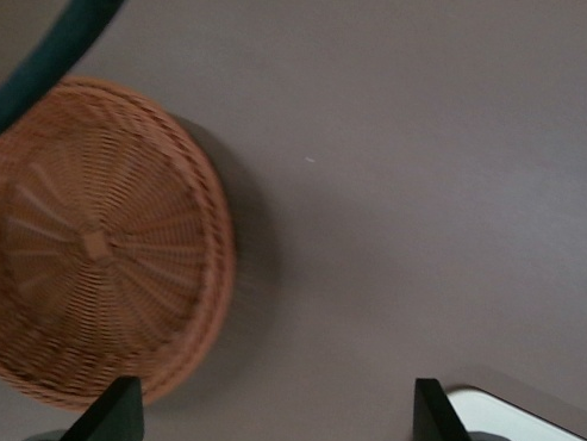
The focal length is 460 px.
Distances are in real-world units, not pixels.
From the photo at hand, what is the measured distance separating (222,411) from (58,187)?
0.873ft

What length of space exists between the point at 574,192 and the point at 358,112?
18.7 centimetres

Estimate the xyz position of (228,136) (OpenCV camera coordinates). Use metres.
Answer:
(-0.059, -0.076, 0.424)

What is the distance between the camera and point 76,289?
17.91 inches

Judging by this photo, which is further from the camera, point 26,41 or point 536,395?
point 26,41

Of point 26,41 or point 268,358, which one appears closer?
point 268,358

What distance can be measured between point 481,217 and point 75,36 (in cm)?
35.6

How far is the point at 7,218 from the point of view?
0.466m

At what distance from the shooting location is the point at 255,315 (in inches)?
16.94

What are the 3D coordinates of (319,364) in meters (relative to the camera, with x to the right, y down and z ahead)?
(0.024, 0.132, 0.420)

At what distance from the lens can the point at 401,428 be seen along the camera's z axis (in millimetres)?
407

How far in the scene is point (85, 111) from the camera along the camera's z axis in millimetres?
416

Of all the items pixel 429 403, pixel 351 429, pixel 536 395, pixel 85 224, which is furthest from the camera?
pixel 85 224

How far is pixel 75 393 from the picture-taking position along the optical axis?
16.69 inches

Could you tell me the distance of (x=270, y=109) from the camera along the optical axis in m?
0.413

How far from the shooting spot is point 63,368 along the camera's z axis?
0.442 m

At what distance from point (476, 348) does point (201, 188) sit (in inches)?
10.55

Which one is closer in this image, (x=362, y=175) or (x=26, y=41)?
(x=362, y=175)

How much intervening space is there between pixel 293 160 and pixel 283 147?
14 mm

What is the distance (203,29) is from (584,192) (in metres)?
0.353

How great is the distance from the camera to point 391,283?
0.400 meters

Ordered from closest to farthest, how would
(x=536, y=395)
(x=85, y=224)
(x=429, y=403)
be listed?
(x=429, y=403)
(x=536, y=395)
(x=85, y=224)

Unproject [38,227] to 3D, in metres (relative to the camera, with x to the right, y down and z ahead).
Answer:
(-0.247, 0.007, 0.460)
